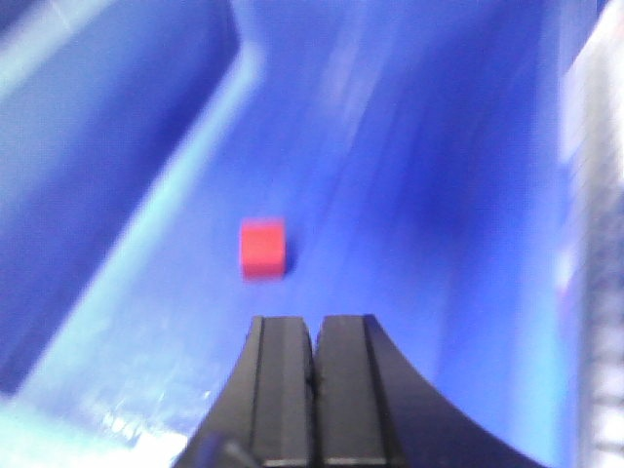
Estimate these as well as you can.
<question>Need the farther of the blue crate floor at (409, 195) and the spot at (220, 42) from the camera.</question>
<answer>the spot at (220, 42)</answer>
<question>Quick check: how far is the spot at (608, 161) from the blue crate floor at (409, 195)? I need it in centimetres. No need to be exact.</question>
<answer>roughly 24 cm</answer>
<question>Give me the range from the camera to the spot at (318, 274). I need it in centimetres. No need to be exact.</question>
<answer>roughly 42 cm</answer>
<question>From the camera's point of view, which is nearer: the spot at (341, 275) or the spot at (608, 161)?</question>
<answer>the spot at (341, 275)</answer>
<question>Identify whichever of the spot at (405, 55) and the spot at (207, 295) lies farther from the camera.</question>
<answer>the spot at (405, 55)</answer>
